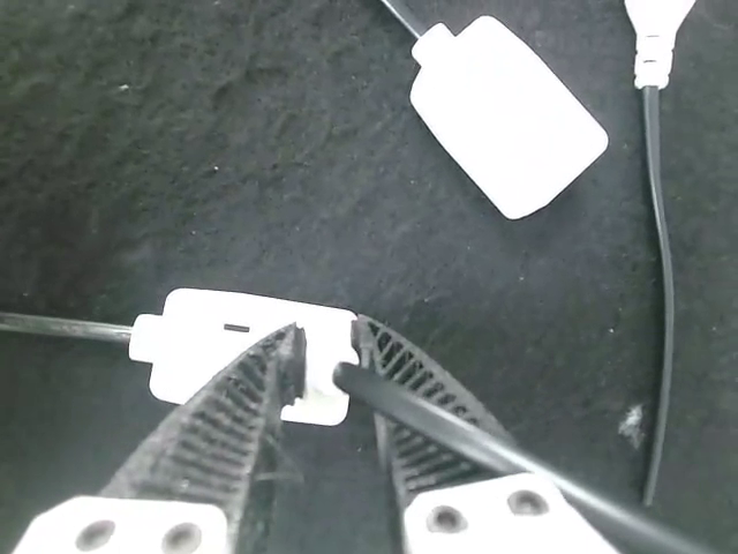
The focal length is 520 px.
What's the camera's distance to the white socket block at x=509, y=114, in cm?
Roughly 13.9cm
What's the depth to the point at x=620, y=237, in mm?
Roughly 161mm
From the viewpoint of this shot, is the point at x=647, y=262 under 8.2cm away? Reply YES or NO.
NO
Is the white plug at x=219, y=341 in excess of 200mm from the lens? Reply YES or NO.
NO
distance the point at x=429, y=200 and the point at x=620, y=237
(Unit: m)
Roughly 0.061m
